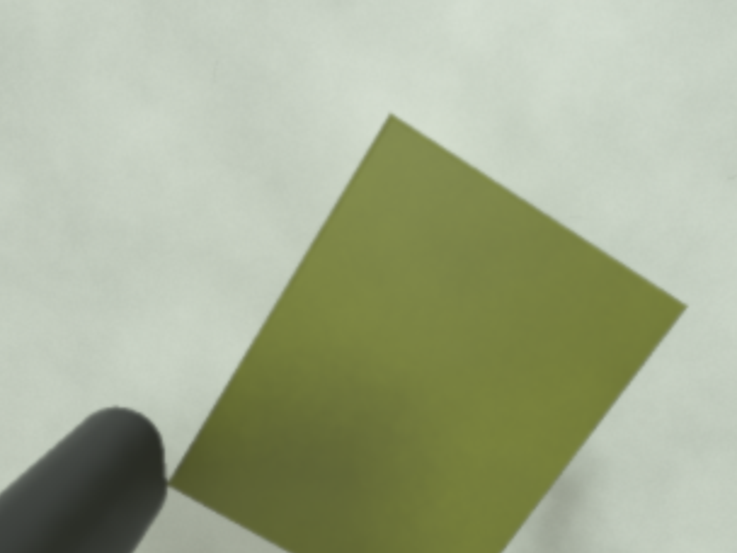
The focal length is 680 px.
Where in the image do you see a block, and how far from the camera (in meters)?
[423,379], 0.109 meters

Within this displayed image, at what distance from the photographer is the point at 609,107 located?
174mm

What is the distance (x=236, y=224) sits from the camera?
0.603ft

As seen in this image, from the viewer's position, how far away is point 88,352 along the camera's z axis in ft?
0.632

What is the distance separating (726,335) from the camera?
0.184 meters
